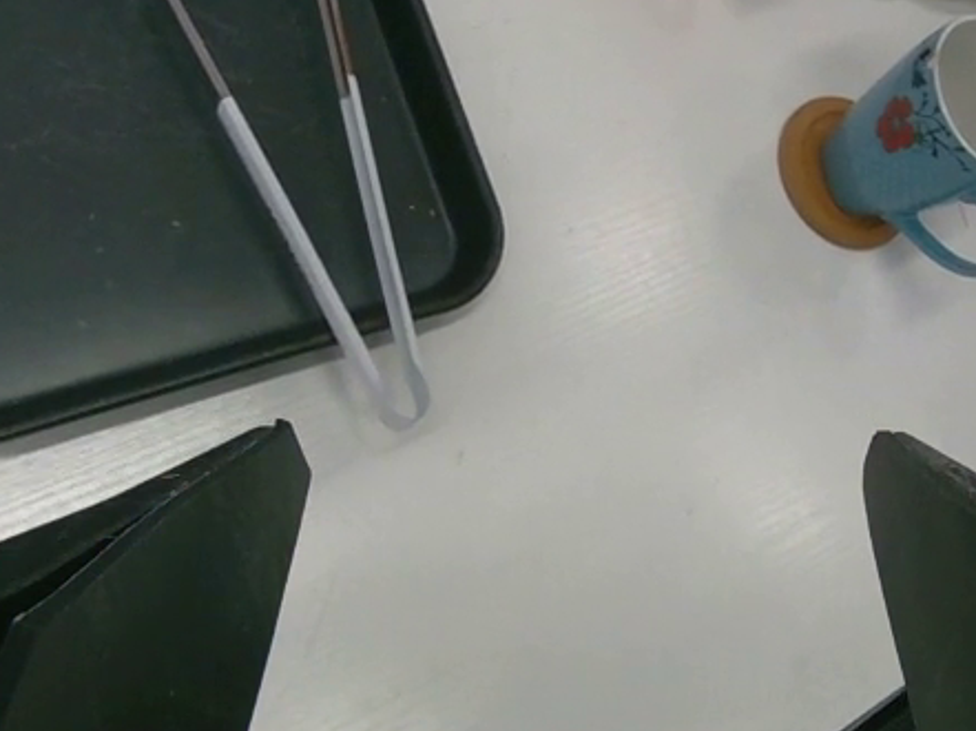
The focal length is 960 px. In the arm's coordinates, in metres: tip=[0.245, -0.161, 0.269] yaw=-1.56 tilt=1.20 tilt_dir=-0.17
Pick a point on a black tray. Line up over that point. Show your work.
Black tray: at (54, 269)
Spot straight below the gripper: (330, 540)
Gap right in the image ≈ -0.111 m
Gap up in the image ≈ 0.097 m
Image right, in the arm's axes = (cos(yaw), sin(yaw)) = (cos(-1.56), sin(-1.56)) = (0.011, -1.000)
Image up, in the arm's axes = (-sin(yaw), cos(yaw)) = (1.000, 0.011)
Move = gap right × image right + gap up × image up = -0.111 × (0.011, -1.000) + 0.097 × (1.000, 0.011) = (0.096, 0.112) m
New position = tip + move = (0.245, -0.161) + (0.096, 0.112) = (0.341, -0.049) m
Length of the move = √(0.096² + 0.112²) = 0.148 m
Lined up to begin with (within 0.02 m)? 0.148 ≥ 0.02, so no
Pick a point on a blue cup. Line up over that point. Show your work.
Blue cup: at (946, 131)
Spot straight below the gripper: (330, 540)
Gap right in the image ≈ 0.241 m
Gap up in the image ≈ 0.184 m
Image right, in the arm's axes = (cos(yaw), sin(yaw)) = (cos(-1.56), sin(-1.56)) = (0.011, -1.000)
Image up, in the arm's axes = (-sin(yaw), cos(yaw)) = (1.000, 0.011)
Move = gap right × image right + gap up × image up = 0.241 × (0.011, -1.000) + 0.184 × (1.000, 0.011) = (0.187, -0.239) m
New position = tip + move = (0.245, -0.161) + (0.187, -0.239) = (0.432, -0.400) m
Length of the move = √(0.187² + (-0.239)²) = 0.303 m
Lined up to begin with (within 0.02 m)? 0.303 ≥ 0.02, so no
